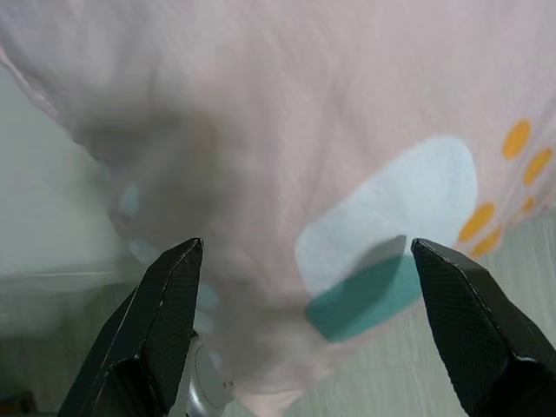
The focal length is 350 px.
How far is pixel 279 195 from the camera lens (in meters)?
0.115

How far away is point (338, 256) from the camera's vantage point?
5.04 inches

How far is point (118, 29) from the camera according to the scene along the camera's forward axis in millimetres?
109

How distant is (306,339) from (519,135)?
0.117 meters

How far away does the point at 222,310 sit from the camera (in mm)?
148

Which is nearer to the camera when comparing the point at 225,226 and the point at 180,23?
the point at 180,23

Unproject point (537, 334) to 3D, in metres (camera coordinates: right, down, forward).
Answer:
(0.052, 0.026, 0.070)

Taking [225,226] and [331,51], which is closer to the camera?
[331,51]

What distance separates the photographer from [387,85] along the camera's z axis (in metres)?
0.106

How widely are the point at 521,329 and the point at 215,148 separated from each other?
0.299ft

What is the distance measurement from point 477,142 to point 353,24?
0.205 feet

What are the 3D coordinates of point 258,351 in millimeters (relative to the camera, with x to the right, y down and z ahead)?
(-9, 67, 158)

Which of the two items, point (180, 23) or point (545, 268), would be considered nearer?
point (180, 23)

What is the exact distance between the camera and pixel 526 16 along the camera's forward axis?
4.35 inches

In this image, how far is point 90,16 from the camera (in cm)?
11.2

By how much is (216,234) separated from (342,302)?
0.186 feet

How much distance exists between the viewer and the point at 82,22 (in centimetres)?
11.4

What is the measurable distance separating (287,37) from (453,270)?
0.251ft

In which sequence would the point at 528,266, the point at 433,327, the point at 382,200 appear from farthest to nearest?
the point at 528,266
the point at 382,200
the point at 433,327

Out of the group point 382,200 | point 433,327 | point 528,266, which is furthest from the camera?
point 528,266

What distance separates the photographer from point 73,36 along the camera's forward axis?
11.8 centimetres

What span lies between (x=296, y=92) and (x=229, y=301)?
3.39 inches

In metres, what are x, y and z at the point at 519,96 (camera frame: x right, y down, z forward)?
(0.084, -0.037, 0.121)
